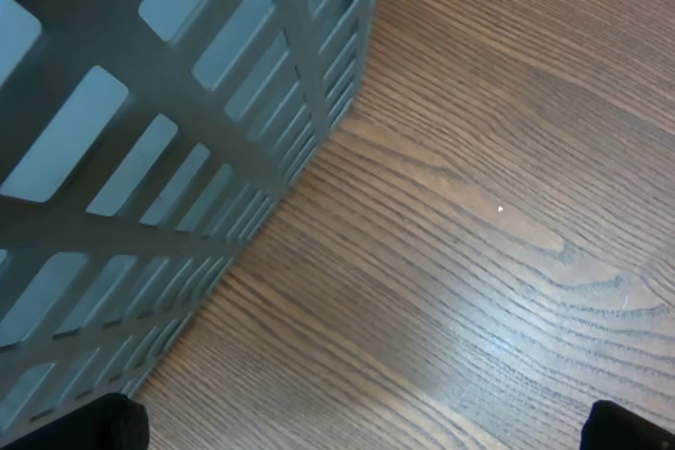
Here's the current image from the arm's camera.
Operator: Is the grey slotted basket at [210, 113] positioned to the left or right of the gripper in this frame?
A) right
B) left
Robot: B) left
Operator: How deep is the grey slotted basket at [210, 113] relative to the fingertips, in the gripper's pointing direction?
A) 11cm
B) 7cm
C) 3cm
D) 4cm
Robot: B) 7cm
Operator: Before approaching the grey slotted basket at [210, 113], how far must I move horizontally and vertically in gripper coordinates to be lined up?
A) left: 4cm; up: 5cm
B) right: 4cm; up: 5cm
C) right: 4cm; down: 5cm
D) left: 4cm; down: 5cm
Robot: A) left: 4cm; up: 5cm
